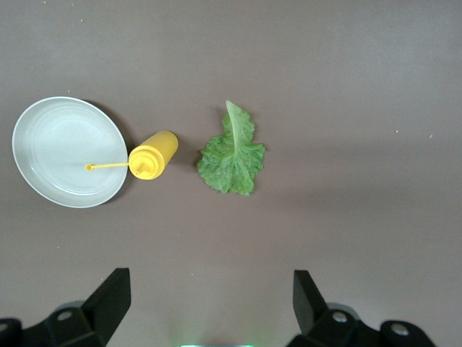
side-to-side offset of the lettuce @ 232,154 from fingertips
Right: 1.4 centimeters
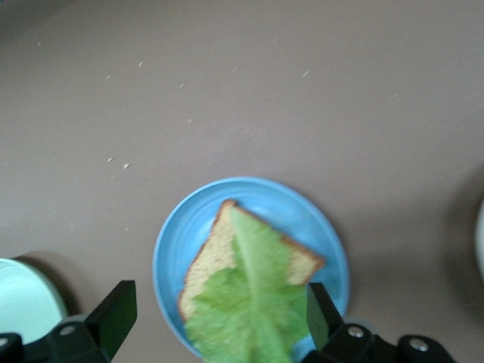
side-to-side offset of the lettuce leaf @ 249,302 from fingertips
Right: 1.7 centimeters
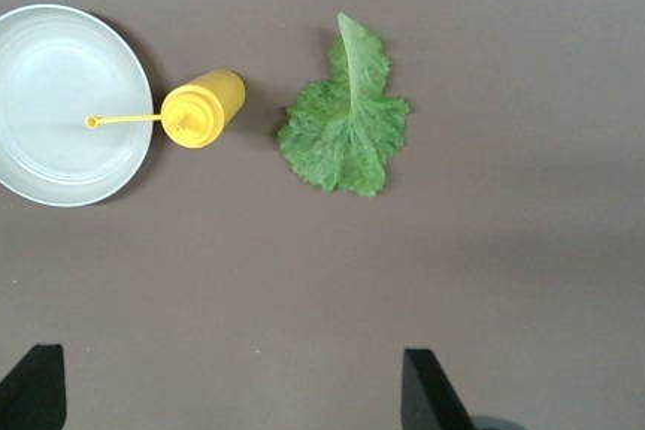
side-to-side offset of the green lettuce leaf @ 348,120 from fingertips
Right: 8.1 centimeters
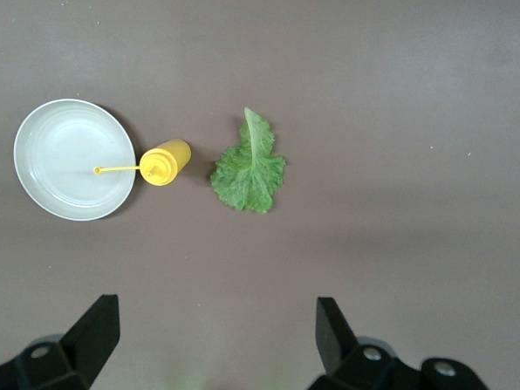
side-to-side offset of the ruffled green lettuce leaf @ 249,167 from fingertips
Right: 2.4 centimeters
